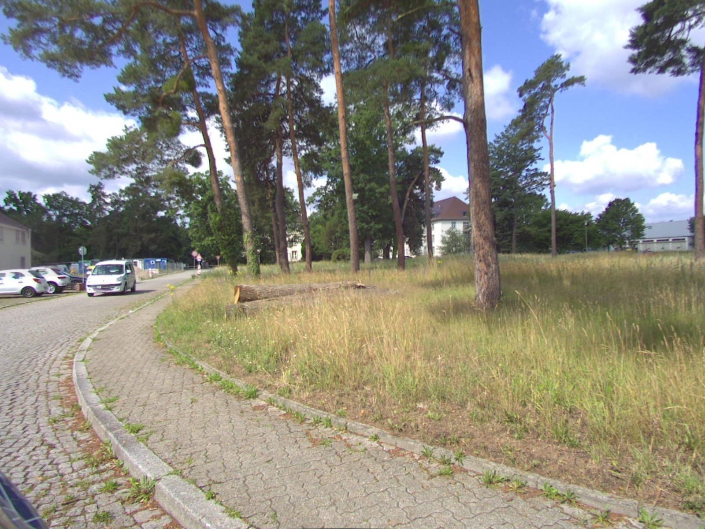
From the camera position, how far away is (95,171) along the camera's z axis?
25.4 m

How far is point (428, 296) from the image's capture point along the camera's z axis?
9652mm

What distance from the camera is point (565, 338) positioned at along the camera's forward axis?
489 cm

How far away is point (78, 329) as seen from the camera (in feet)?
36.2

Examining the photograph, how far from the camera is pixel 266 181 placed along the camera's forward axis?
37885 millimetres

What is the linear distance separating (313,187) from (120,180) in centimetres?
1330

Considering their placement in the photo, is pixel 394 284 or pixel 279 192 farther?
pixel 279 192

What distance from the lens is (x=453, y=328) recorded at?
21.1ft

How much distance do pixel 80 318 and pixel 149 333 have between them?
613cm

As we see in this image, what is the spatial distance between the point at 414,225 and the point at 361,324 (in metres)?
65.3

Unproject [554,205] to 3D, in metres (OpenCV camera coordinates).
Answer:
(22.33, -6.38, 49.01)

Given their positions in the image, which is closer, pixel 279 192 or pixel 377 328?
pixel 377 328

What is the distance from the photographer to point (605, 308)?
657 cm

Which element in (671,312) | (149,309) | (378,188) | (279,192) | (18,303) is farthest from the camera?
(378,188)

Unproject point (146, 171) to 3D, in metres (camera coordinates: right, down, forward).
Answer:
(-13.45, -5.91, 28.36)

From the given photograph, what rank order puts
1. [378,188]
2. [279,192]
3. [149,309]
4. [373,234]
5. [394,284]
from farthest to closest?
[373,234] → [378,188] → [279,192] → [149,309] → [394,284]

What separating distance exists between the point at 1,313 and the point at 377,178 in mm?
50790

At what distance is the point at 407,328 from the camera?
20.4ft

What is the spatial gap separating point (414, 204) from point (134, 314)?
62.3 meters

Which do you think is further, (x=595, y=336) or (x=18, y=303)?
(x=18, y=303)

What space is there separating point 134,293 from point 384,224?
4427cm

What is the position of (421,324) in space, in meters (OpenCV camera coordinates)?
(1.01, 0.85, 6.44)

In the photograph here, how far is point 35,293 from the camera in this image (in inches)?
941
